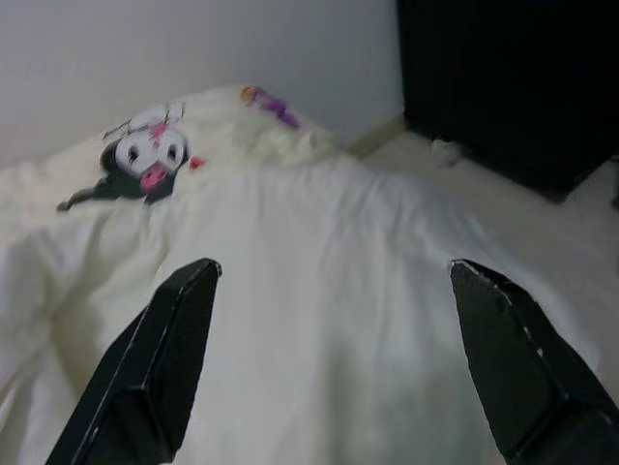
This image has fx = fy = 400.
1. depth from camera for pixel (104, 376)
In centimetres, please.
The camera is 6.8 cm from pixel (104, 376).
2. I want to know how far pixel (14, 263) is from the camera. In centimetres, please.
Pixel (14, 263) sits about 34.7 cm away.
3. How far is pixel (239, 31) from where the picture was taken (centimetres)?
About 83.3 cm from the camera.
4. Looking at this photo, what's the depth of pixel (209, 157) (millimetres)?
585 mm.
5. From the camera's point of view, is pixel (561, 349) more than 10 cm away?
no
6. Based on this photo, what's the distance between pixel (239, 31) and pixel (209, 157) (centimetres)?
39.8 cm
